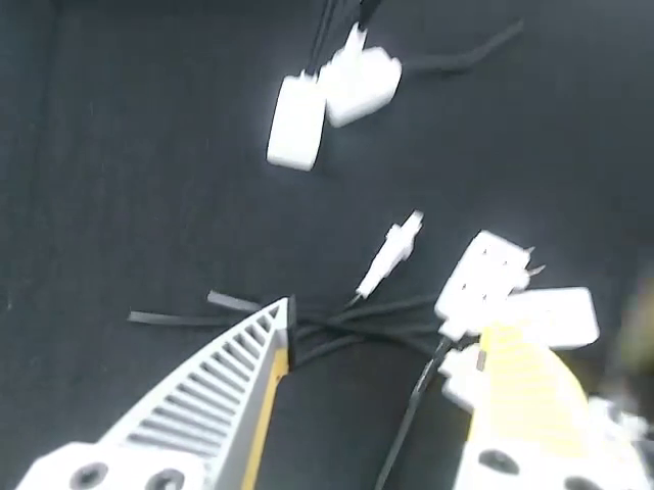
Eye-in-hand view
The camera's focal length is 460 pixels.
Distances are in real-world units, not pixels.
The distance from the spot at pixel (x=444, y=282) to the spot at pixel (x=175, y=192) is 17 centimeters.
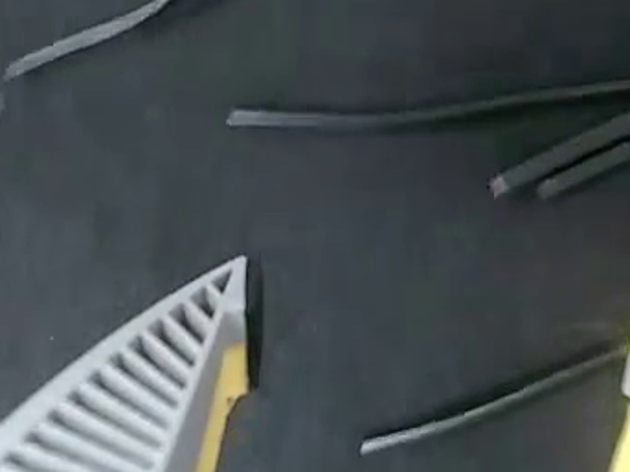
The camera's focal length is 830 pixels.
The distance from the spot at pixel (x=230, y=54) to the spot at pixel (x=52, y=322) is 8 centimeters.
